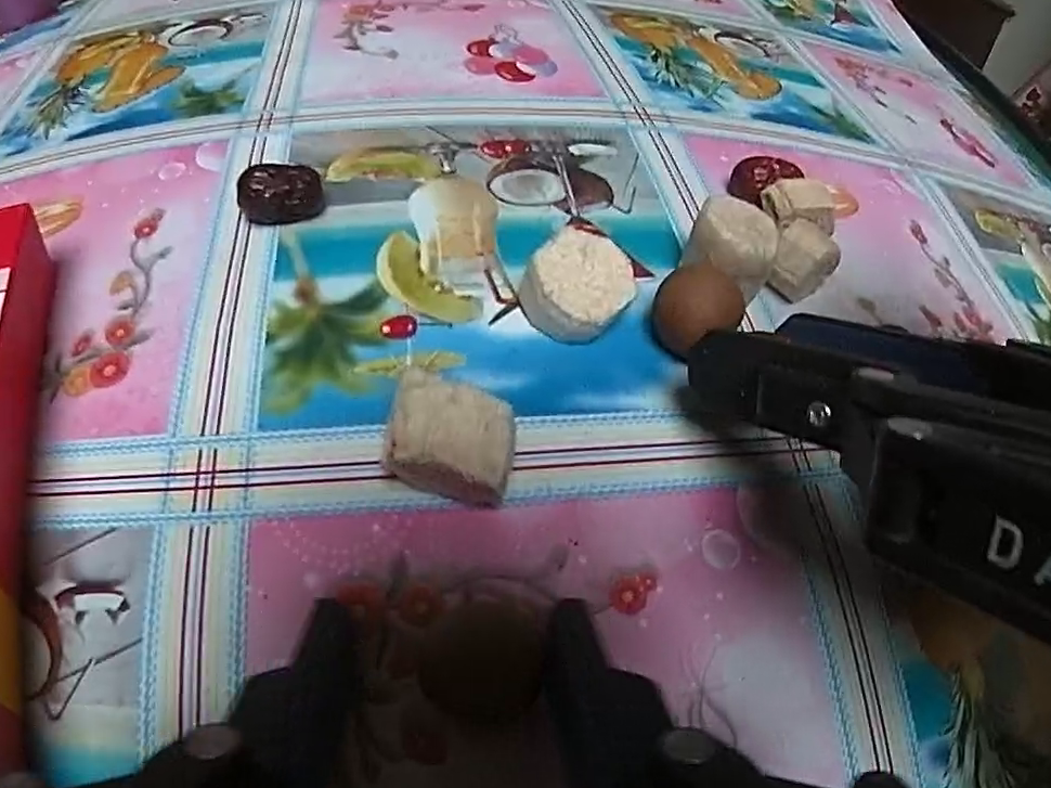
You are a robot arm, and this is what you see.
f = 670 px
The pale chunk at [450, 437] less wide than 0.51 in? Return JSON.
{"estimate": false}
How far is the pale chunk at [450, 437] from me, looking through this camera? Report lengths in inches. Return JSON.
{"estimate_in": 4.9}
